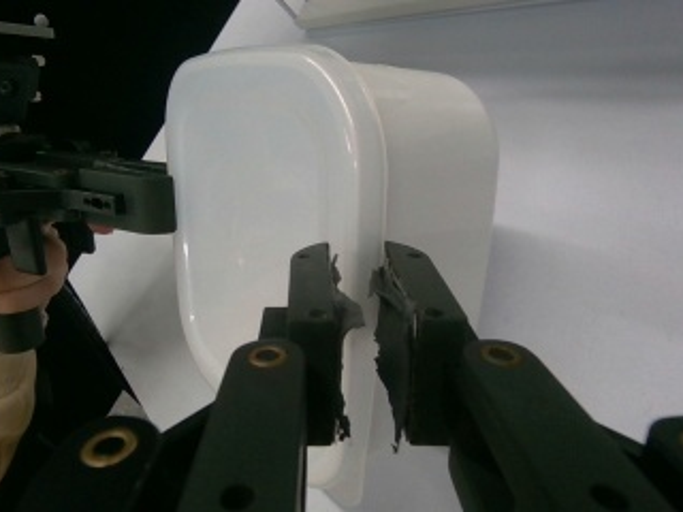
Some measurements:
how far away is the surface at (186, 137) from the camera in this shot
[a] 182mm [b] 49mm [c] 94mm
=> [a] 182mm
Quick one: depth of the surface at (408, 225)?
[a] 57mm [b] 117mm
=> [b] 117mm
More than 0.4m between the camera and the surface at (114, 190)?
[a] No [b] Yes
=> [a] No
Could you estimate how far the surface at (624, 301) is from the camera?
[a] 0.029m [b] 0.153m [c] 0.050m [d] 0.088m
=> [b] 0.153m
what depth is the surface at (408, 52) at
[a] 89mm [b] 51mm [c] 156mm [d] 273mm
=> [d] 273mm
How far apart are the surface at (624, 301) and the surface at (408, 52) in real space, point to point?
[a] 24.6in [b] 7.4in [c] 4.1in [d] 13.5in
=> [b] 7.4in
